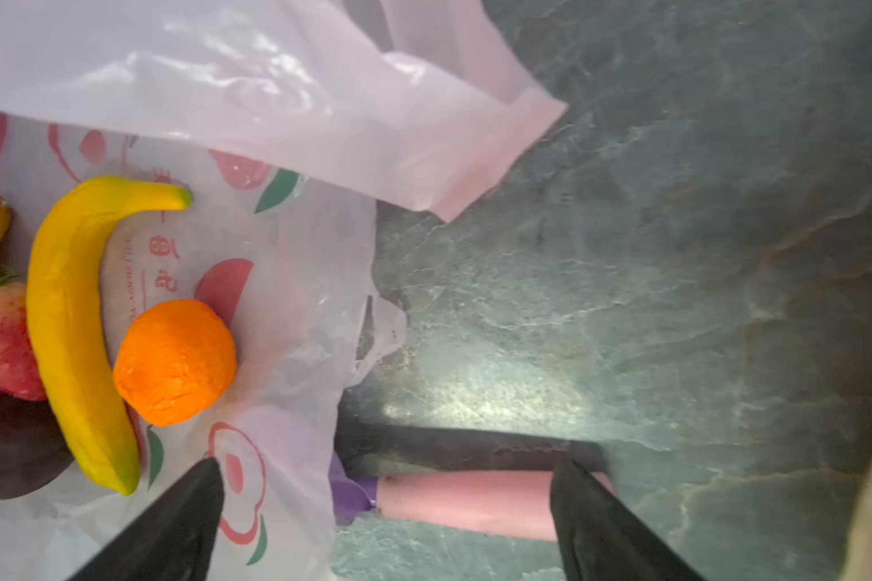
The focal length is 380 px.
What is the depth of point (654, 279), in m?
0.16
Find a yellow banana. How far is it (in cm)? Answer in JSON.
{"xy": [70, 336], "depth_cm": 22.7}
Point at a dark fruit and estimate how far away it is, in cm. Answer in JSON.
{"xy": [5, 447], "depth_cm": 22.6}
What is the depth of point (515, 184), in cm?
16.7
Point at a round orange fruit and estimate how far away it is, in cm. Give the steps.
Position in the image: (175, 362)
Edges: (134, 321), (215, 402)
Size in the image = √((215 − 134)² + (402 − 321)²) = 115 px
True size ≈ 5.8 cm
Depth = focal length × true size / size in the image = 380 × 5.8 / 115 = 19.2 cm
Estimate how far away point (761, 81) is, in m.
0.14
